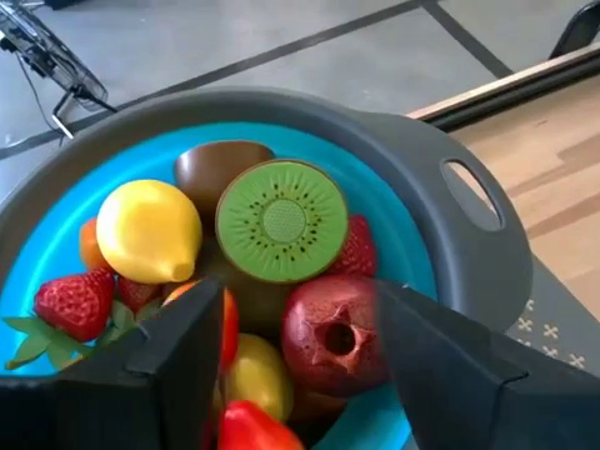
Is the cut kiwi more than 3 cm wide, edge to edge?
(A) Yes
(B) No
A
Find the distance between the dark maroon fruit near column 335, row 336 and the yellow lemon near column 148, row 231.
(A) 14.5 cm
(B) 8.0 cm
B
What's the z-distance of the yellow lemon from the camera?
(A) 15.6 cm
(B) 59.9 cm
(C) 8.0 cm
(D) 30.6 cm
A
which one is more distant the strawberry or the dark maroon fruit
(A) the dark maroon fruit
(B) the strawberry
B
